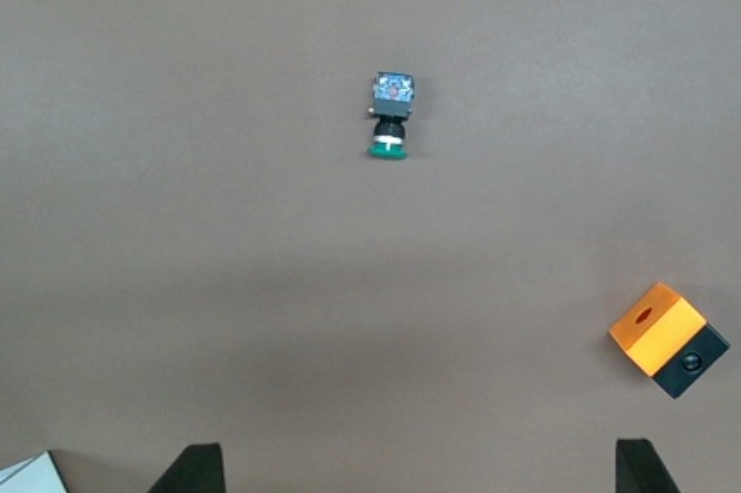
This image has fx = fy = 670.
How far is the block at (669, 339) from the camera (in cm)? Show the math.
Real size ≈ 8.7 cm
Opposite edges: (635, 305), (702, 372)
Size in pixels = √((702 − 635)² + (372 − 305)²) = 95 px
Distance from the camera = focal length × real size ÷ size in pixels = 670 × 8.7 ÷ 95 = 61.4 cm
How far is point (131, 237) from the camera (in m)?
0.663
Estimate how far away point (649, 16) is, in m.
0.643
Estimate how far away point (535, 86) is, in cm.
65.0
